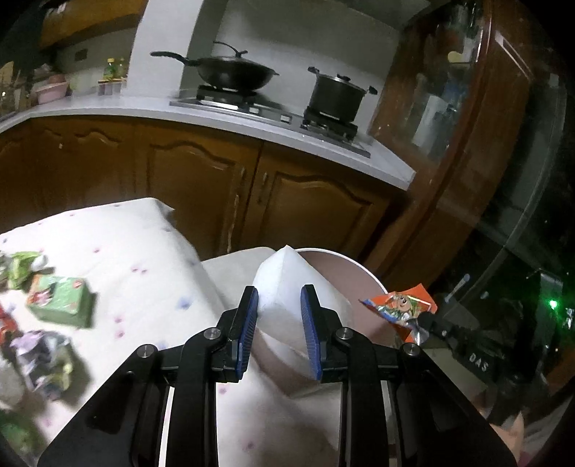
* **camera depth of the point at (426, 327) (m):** 0.182
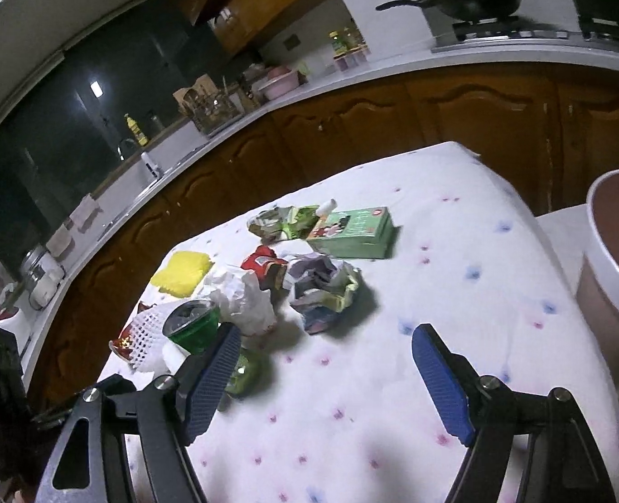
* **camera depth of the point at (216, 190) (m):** 1.375
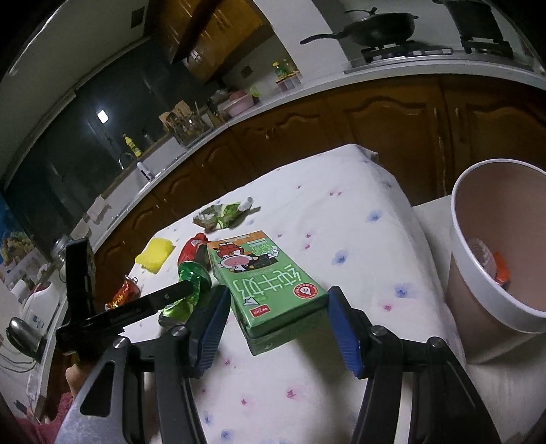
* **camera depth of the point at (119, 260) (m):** 1.176
